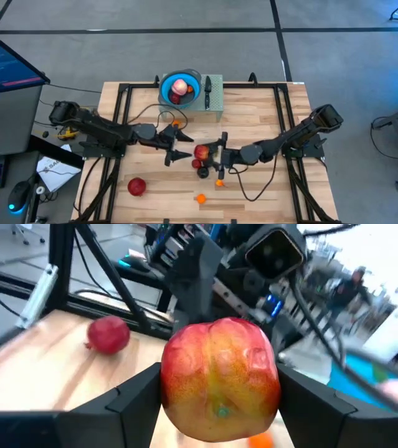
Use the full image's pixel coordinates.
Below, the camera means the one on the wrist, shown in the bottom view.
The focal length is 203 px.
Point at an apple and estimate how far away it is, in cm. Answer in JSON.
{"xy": [219, 377], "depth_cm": 8.5}
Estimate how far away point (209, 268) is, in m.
0.155
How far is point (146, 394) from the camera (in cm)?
7.8
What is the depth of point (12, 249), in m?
2.698
